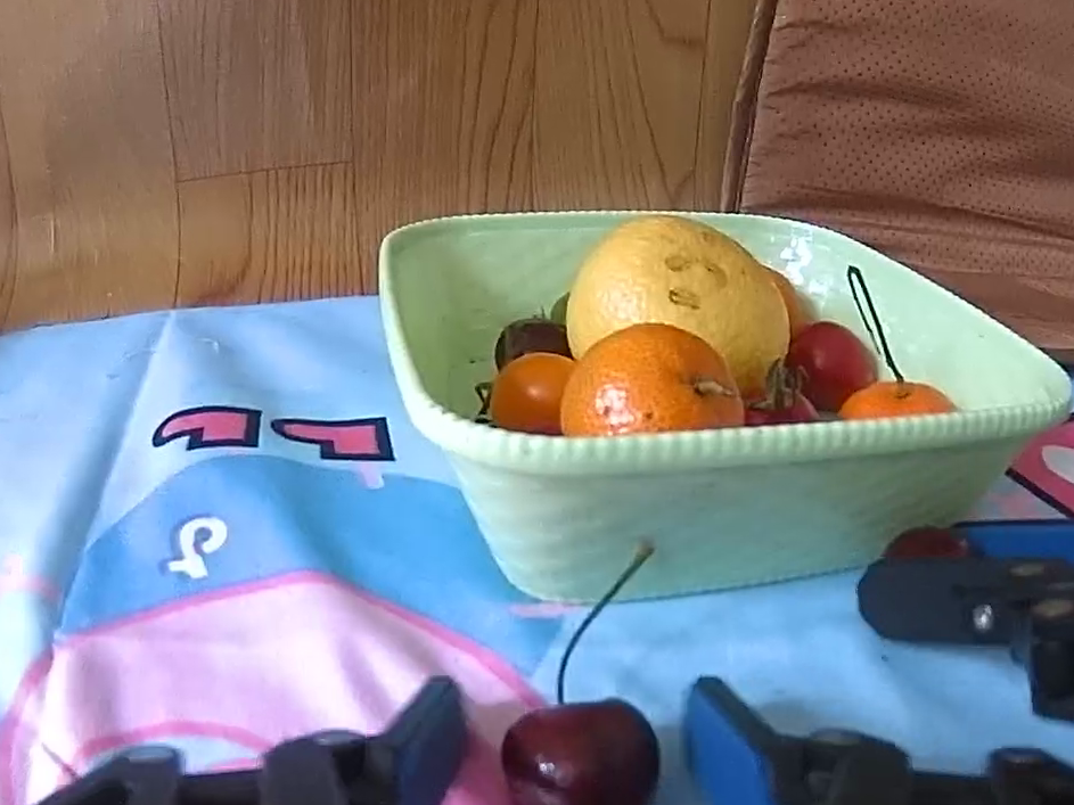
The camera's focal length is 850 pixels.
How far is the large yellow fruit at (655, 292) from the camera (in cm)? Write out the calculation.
Real span: about 6.2 cm
Endpoints: (578, 273), (788, 325)
Apparent span = sqrt((788 - 578)^2 + (325 - 273)^2) = 216 px
Depth = focal length * real span / apparent span = 850 * 6.2 / 216 = 24.4 cm
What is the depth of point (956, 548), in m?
0.192
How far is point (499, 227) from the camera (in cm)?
29.5
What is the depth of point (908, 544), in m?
0.196
